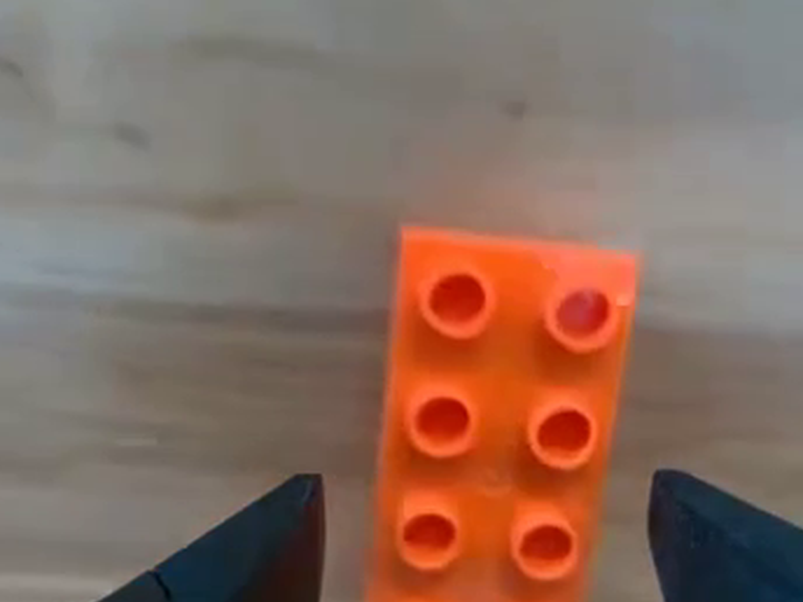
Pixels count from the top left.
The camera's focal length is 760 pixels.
The gripper tips — how far from the orange block at (512, 316) in mm? Reply in plain English. -> Straight-line range from the fingertips to the orange block at (512, 316): 28 mm.
